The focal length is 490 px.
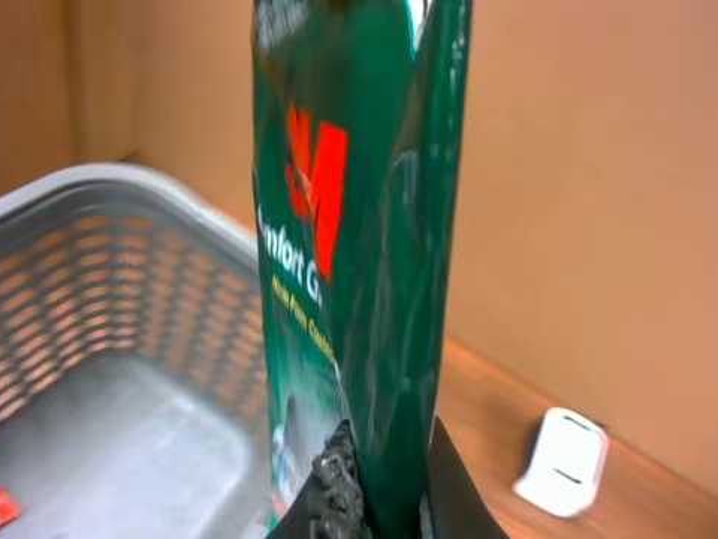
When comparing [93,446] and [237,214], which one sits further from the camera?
[237,214]

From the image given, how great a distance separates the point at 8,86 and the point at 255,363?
1.596ft

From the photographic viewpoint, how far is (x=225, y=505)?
1.682ft

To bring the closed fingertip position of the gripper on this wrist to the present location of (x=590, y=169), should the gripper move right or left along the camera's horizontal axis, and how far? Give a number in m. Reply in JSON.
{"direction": "right", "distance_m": 0.269}

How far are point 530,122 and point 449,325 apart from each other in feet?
1.233

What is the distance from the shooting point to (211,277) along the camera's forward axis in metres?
0.456

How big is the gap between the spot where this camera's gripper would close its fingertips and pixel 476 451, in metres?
0.668

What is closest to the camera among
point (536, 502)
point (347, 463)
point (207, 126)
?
point (347, 463)

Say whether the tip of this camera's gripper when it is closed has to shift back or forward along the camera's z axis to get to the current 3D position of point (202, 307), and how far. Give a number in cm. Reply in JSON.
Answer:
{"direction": "forward", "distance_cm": 39.0}

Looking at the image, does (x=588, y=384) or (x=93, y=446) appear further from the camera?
(x=588, y=384)

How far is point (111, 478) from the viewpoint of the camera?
500 millimetres

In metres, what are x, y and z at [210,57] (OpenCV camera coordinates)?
(-0.203, -0.291, 0.682)

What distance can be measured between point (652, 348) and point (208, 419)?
24.05 inches

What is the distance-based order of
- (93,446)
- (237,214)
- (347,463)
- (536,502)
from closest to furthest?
(347,463) < (93,446) < (536,502) < (237,214)

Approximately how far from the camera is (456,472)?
72 millimetres

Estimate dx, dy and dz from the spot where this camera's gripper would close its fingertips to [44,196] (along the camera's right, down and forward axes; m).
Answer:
(-0.252, -0.091, 0.302)

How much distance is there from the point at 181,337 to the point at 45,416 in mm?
155

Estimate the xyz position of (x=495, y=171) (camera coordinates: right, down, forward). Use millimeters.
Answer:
(175, -125, 609)

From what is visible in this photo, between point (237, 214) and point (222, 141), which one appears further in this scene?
point (237, 214)

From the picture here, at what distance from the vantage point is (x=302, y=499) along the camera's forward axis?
0.066 metres

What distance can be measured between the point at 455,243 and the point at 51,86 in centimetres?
59.9

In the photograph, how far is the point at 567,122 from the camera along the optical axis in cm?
53.5

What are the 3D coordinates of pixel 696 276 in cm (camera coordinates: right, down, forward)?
(42.8, 0.9, 58.2)

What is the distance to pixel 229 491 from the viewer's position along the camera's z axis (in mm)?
523

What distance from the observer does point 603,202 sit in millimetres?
575

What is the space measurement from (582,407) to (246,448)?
0.572 metres

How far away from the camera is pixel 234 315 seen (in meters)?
0.470
